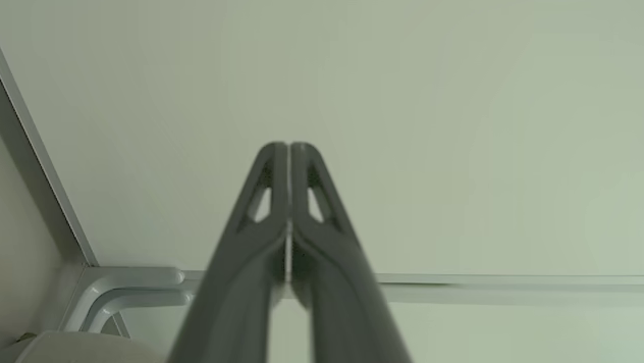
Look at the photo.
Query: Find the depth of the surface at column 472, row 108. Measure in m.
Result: 0.663
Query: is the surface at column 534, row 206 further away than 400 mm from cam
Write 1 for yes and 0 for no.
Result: 1
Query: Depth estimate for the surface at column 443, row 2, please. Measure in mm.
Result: 566
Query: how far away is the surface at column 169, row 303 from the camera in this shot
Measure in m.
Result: 0.986
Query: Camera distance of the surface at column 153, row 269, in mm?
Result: 932
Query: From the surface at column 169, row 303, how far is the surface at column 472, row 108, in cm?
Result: 68.3
